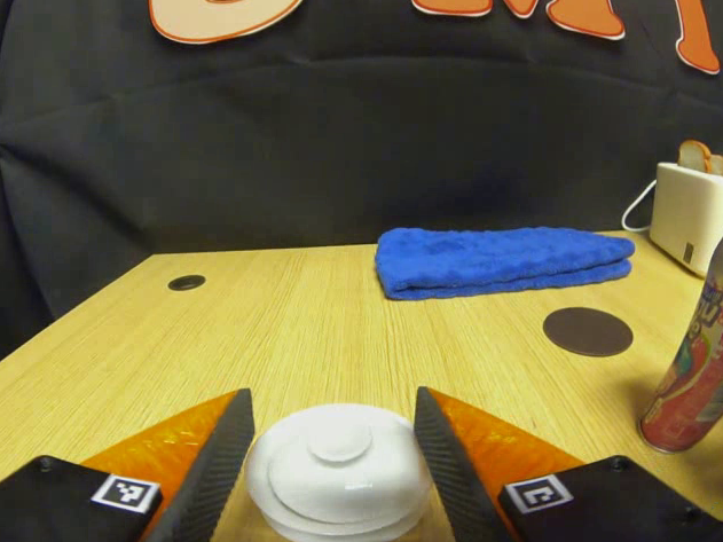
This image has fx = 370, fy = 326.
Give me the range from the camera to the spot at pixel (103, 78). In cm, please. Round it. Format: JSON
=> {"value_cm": 40}
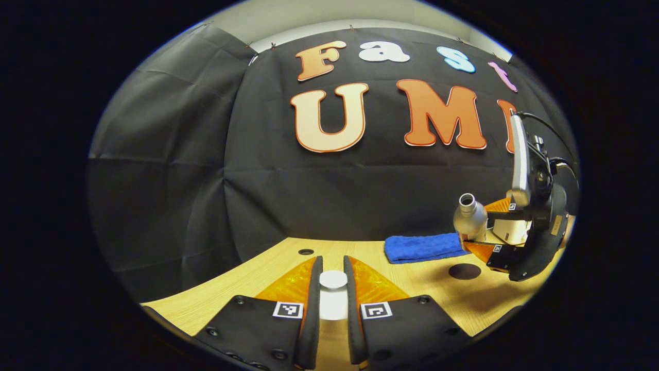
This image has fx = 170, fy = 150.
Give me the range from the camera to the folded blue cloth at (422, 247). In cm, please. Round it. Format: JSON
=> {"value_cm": 42}
